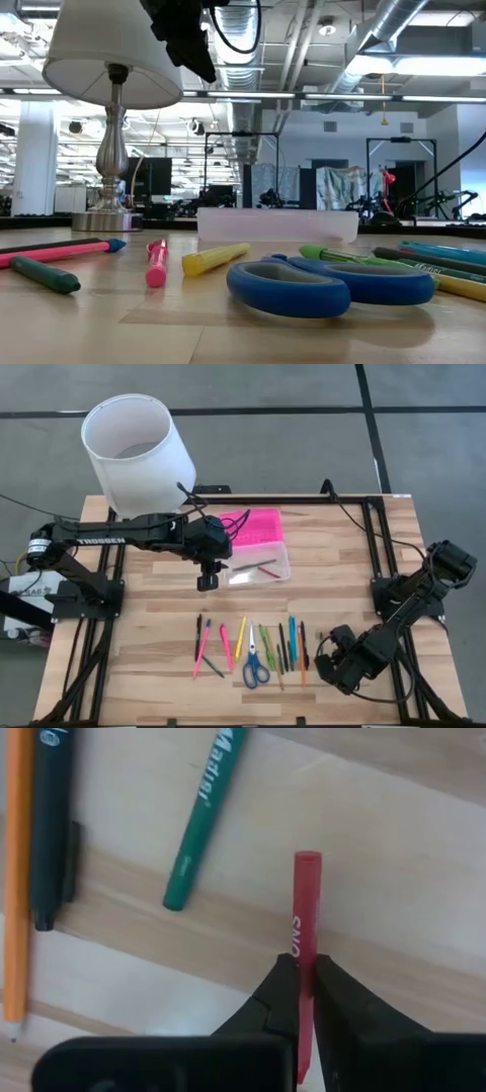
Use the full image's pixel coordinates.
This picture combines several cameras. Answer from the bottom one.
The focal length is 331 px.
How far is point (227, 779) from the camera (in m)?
0.103
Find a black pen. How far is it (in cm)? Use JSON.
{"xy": [52, 819], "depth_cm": 10.9}
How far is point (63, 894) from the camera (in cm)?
12.0
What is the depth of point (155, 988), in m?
0.135
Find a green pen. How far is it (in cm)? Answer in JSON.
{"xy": [206, 814], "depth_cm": 10.6}
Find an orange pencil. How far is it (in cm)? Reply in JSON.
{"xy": [16, 870], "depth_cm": 11.8}
